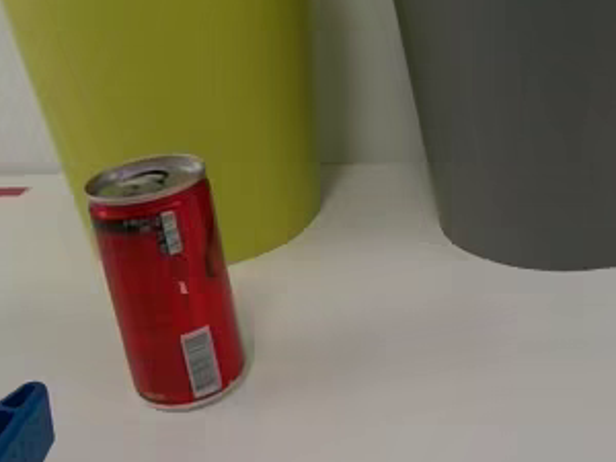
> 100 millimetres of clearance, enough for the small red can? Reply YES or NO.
YES
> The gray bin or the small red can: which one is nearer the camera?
The small red can
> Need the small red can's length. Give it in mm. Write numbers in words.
One hundred eleven millimetres
